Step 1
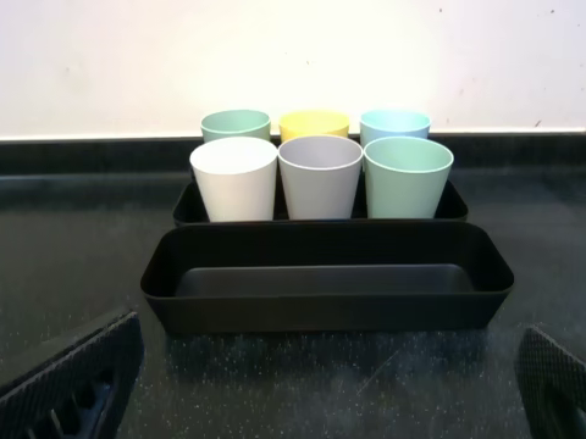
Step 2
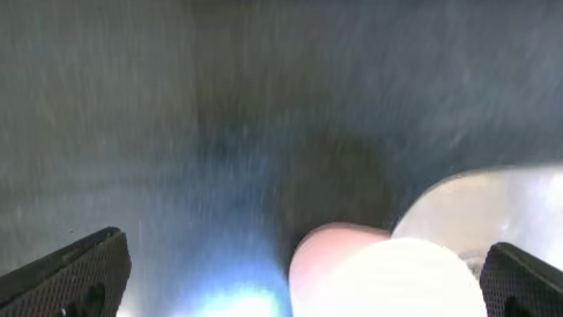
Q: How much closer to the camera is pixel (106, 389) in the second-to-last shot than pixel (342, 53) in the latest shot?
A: 150 mm
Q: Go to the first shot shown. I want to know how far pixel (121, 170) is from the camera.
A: 572 mm
